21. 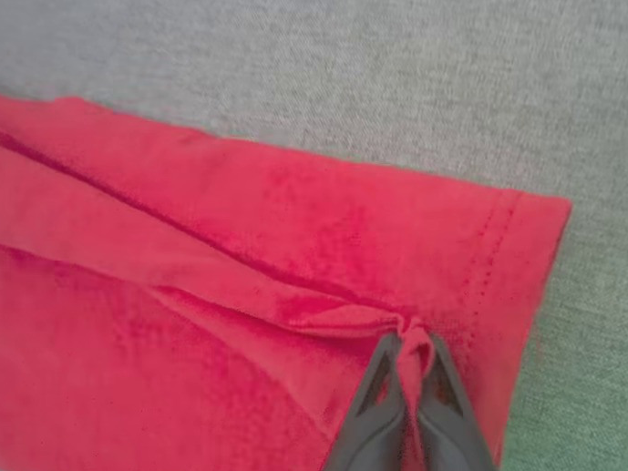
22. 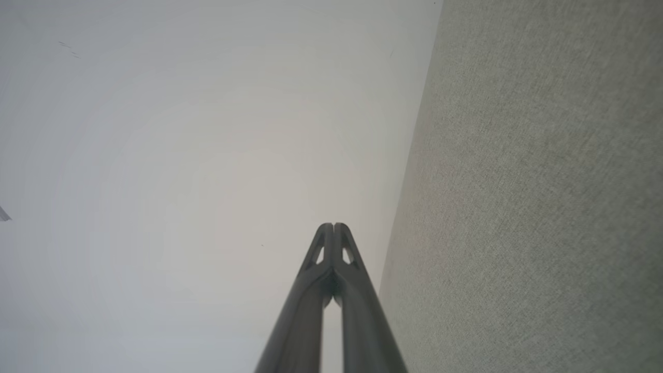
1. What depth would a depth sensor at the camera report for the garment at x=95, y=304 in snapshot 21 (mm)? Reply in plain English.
Seen from the camera, the garment at x=95, y=304 in snapshot 21 lies at a depth of 162 mm.
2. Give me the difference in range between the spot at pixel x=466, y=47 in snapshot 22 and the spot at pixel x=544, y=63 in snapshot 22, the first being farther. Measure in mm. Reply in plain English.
Compared with the spot at pixel x=544, y=63 in snapshot 22, the spot at pixel x=466, y=47 in snapshot 22 is farther from the lens by 87 mm.
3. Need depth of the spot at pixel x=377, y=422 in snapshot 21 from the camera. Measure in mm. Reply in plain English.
The spot at pixel x=377, y=422 in snapshot 21 appears at a camera distance of 71 mm.
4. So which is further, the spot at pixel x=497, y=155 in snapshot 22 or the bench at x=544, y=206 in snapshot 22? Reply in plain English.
Of the pair the spot at pixel x=497, y=155 in snapshot 22 and the bench at x=544, y=206 in snapshot 22, the one farther out is the spot at pixel x=497, y=155 in snapshot 22.
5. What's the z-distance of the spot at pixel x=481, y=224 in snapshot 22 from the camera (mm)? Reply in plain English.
The camera sees the spot at pixel x=481, y=224 in snapshot 22 at a depth of 202 mm.
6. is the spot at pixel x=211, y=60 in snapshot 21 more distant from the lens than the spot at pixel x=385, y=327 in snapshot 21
yes
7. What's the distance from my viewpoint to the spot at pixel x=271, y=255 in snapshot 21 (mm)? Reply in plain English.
From where the picture was taken, the spot at pixel x=271, y=255 in snapshot 21 is about 137 mm away.
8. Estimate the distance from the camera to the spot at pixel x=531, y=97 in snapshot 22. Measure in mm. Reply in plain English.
Relative to the camera, the spot at pixel x=531, y=97 in snapshot 22 sits at a depth of 153 mm.
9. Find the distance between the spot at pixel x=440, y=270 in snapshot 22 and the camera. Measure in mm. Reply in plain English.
Measured from the camera, the spot at pixel x=440, y=270 in snapshot 22 is 276 mm away.
